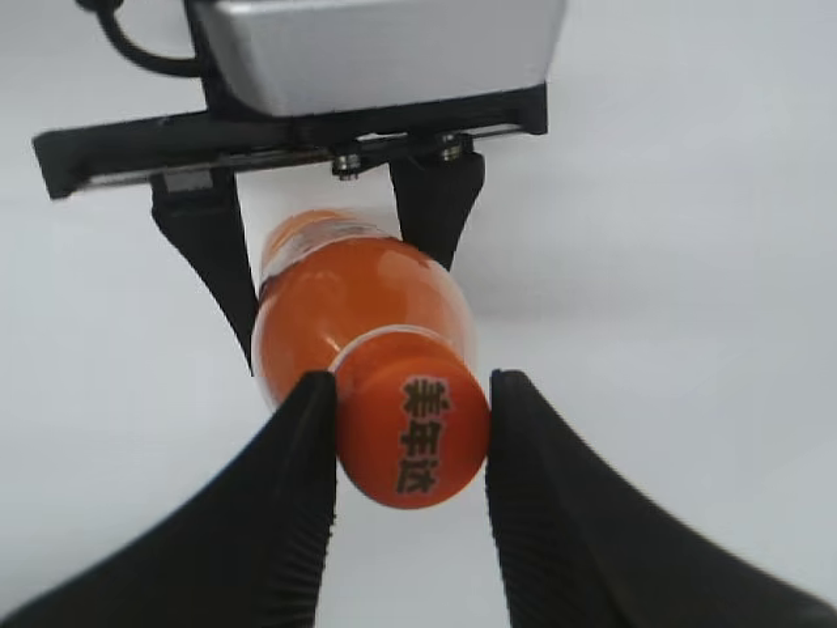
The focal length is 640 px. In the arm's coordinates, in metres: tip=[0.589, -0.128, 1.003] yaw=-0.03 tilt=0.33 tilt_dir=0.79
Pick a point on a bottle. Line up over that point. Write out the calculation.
Bottle: pixel (356, 304)
Spot straight below the gripper: (415, 424)
Error right in the image ≈ -0.004 m
Error up in the image ≈ 0.016 m
Image right, in the arm's axes = (cos(yaw), sin(yaw)) = (cos(-0.03), sin(-0.03)) = (1.000, -0.030)
Image up, in the arm's axes = (-sin(yaw), cos(yaw)) = (0.030, 1.000)
Move = error right × image right + error up × image up = -0.004 × (1.000, -0.030) + 0.016 × (0.030, 1.000) = (-0.004, 0.016) m
Target = tip + move = (0.589, -0.128) + (-0.004, 0.016) = (0.585, -0.112) m
Length of the move = √((-0.004)² + 0.016²) = 0.016 m
Already lined up (within 0.02 m)? 0.016 < 0.02, so yes
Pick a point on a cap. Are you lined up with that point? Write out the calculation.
Cap: pixel (413, 419)
Spot straight below the gripper: (415, 424)
Error right in the image ≈ -0.002 m
Error up in the image ≈ 0.004 m
Image right, in the arm's axes = (cos(yaw), sin(yaw)) = (cos(-0.03), sin(-0.03)) = (1.000, -0.030)
Image up, in the arm's axes = (-sin(yaw), cos(yaw)) = (0.030, 1.000)
Move = error right × image right + error up × image up = -0.002 × (1.000, -0.030) + 0.004 × (0.030, 1.000) = (-0.002, 0.004) m
Target = tip + move = (0.589, -0.128) + (-0.002, 0.004) = (0.587, -0.124) m
Length of the move = √((-0.002)² + 0.004²) = 0.004 m
Lined up (within 0.02 m)? 0.004 < 0.02, so yes
